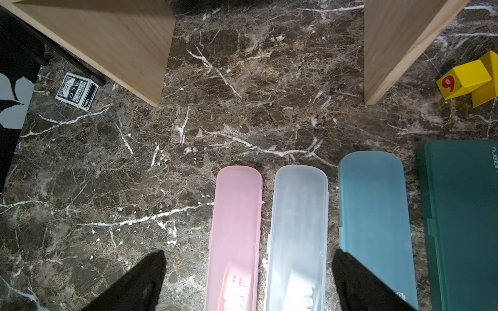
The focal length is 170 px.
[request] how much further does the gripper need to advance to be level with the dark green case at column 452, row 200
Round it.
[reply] 10 centimetres.
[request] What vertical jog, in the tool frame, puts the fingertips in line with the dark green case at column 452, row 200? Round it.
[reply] Down: 4 centimetres.
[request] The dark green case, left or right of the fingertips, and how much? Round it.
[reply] Right: 24 centimetres.
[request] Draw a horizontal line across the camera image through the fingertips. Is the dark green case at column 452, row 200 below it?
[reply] No.
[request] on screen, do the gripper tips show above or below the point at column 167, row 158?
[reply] Below.
